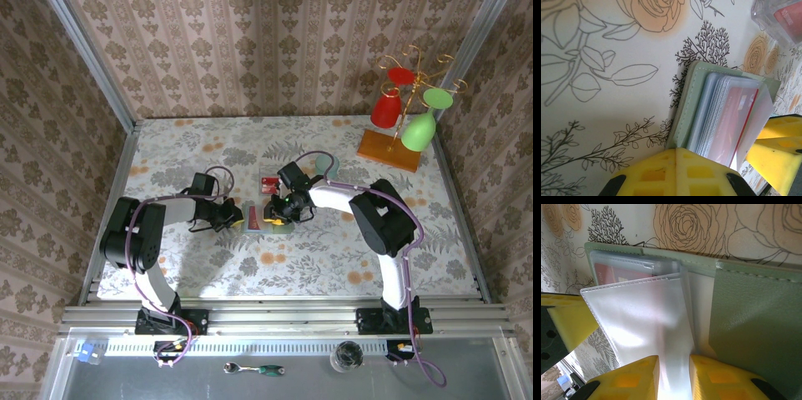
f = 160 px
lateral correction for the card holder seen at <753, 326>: Right
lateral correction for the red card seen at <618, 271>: Left
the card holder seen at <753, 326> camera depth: 6 cm
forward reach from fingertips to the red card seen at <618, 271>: 2 cm
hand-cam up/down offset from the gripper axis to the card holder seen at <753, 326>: Up 4 cm
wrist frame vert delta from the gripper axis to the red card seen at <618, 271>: Up 5 cm
